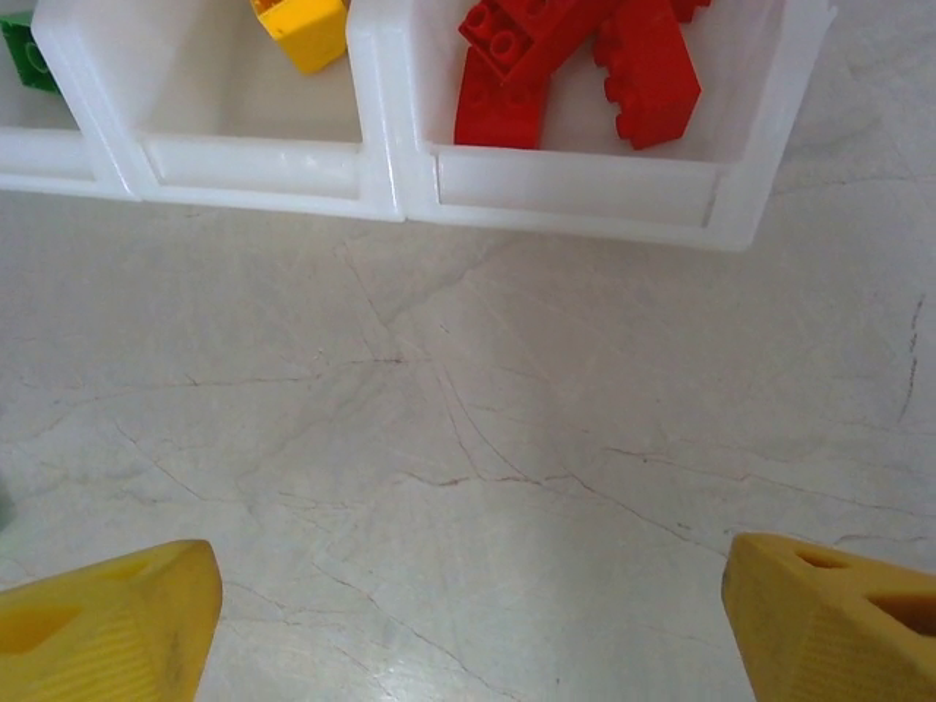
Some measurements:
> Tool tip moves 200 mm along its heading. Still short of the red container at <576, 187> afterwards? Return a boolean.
false
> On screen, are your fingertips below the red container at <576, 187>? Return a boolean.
True.
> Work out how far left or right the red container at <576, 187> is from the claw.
1.4 in right to line up with the red container at <576, 187>.
